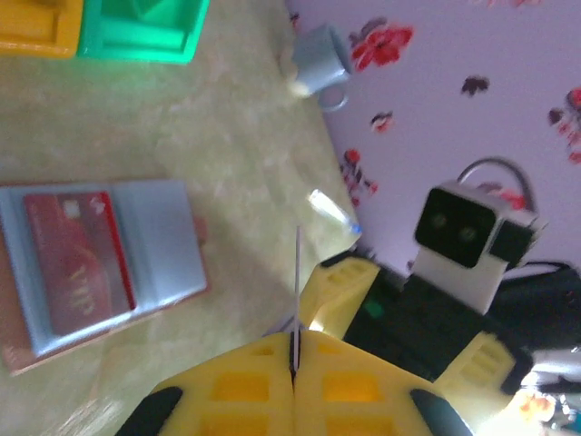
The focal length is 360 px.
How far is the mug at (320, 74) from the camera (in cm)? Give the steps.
Actual span ≈ 12.5 cm
Edge pixels: (303, 35), (336, 109)
Span in the image = √((336 − 303)² + (109 − 35)²) = 81 px
Distance = focal length × actual span ÷ span in the image = 360 × 12.5 ÷ 81 = 55.6 cm
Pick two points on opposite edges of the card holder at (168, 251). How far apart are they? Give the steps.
Actual span ≈ 10.4 cm
Edge pixels: (99, 183), (104, 336)
Span in the image = √((104 − 99)² + (336 − 183)²) = 153 px
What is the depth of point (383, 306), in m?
0.233
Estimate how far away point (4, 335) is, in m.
0.186
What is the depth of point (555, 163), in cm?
58.2
